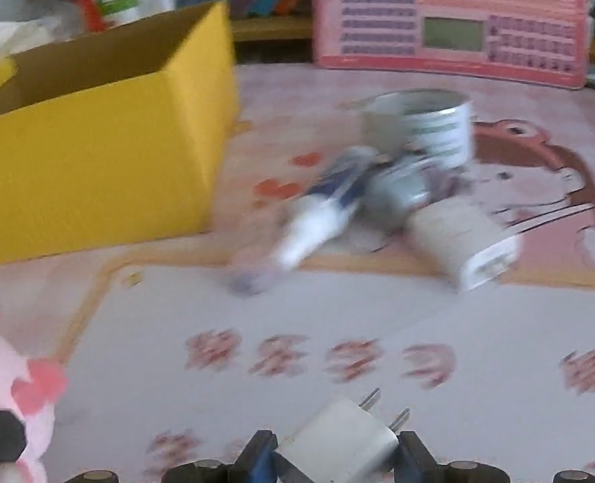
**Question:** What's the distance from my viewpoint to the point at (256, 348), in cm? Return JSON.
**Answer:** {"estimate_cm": 26.3}

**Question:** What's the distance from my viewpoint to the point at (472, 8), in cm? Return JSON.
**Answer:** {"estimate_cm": 51.7}

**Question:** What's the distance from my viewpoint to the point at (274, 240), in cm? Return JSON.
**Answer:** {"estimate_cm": 30.4}

